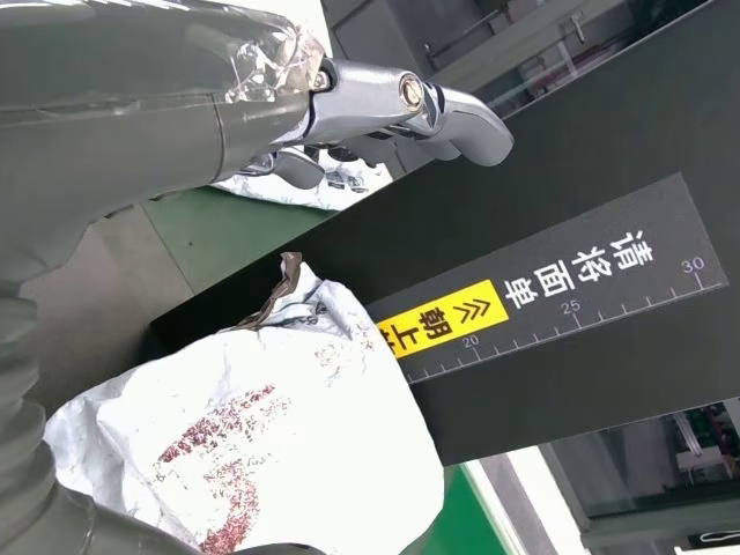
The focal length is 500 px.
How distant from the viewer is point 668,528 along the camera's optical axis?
1.494 m

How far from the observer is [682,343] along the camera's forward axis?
0.579 feet

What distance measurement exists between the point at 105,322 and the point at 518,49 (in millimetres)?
1503

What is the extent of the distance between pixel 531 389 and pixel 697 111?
117mm

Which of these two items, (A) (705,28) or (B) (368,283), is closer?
(A) (705,28)

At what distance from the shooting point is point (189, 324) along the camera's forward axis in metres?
0.273

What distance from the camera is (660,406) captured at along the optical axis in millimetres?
186

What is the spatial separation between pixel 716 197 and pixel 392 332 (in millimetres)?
131

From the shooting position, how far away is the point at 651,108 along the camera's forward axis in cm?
16.0

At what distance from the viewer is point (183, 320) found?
0.900 feet

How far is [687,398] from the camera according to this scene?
0.181m

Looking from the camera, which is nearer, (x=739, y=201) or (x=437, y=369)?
(x=739, y=201)

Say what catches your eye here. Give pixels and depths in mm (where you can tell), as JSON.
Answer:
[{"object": "post", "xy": [631, 174], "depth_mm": 168}, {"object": "parcel", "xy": [273, 451]}]

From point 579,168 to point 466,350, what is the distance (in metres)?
0.086

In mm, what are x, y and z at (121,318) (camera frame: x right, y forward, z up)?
(-135, 271, -22)

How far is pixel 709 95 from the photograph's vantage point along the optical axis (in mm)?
153

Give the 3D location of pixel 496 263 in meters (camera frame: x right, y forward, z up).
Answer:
(0.050, 0.196, 0.006)

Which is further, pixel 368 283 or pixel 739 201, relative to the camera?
pixel 368 283
